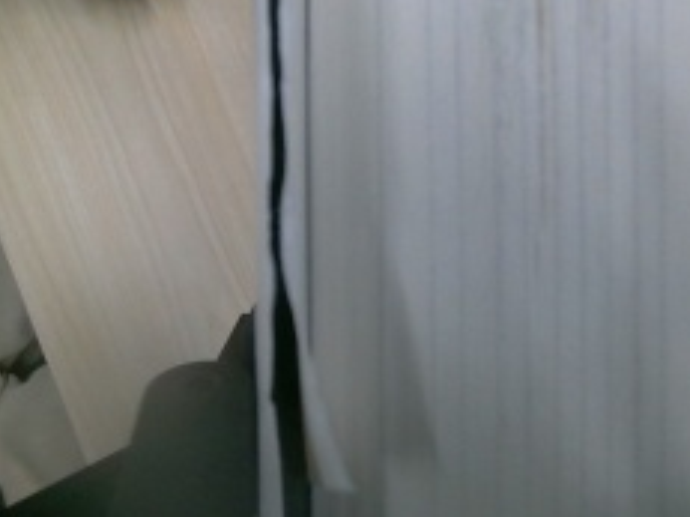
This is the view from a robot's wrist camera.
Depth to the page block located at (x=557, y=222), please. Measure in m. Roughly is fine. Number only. 0.06
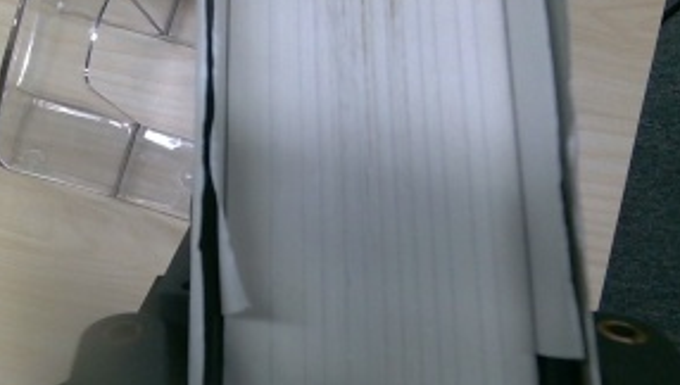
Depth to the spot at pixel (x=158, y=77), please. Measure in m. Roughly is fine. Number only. 0.30
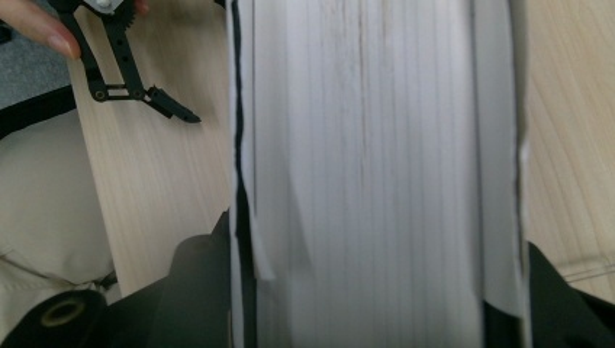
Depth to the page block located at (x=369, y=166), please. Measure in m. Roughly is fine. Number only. 0.07
